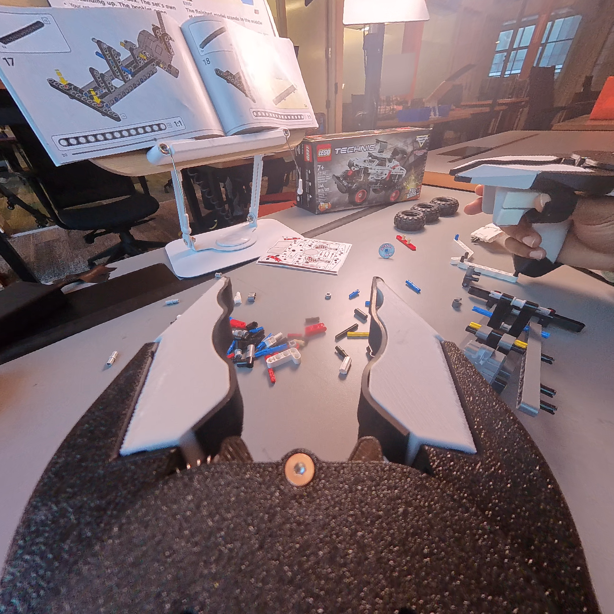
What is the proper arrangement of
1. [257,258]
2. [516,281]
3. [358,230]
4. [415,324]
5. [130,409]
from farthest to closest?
1. [358,230]
2. [257,258]
3. [516,281]
4. [415,324]
5. [130,409]

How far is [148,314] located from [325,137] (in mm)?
465

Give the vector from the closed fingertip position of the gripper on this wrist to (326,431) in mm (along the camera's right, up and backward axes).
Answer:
(14, -108, -41)

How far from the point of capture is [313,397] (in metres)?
0.22

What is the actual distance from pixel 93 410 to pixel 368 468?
0.07 m

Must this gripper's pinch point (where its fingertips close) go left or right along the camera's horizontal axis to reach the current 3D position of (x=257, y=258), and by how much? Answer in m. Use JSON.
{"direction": "left", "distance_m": 0.082}

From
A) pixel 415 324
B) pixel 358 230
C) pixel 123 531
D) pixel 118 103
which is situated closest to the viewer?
pixel 123 531

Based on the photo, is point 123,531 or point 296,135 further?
point 296,135

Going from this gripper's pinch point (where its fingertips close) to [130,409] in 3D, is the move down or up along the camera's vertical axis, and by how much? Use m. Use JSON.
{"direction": "down", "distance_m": 0.041}

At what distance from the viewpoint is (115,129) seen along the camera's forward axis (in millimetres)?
273

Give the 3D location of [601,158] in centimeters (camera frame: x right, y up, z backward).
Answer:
(27.7, 14.0, -24.3)

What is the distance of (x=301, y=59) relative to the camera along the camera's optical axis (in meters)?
3.86

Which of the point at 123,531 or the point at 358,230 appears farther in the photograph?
the point at 358,230

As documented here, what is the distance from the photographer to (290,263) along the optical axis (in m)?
0.40

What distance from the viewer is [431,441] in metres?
0.06

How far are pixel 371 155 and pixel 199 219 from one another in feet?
5.68

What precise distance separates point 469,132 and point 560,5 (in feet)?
6.91

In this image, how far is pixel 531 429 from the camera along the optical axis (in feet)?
0.61

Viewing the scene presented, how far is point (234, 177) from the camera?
2184 millimetres

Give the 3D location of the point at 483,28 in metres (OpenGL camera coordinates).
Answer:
(2.537, 4.000, -3.706)

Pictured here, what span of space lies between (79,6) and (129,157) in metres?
0.14

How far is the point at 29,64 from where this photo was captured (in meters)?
0.24

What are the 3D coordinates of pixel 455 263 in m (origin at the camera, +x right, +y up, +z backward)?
(0.215, 0.064, -0.373)

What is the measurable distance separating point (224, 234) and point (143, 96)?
22.8 centimetres

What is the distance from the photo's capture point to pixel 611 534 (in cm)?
14.0

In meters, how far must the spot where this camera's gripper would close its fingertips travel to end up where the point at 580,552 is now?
0.13

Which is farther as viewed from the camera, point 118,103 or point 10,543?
point 118,103
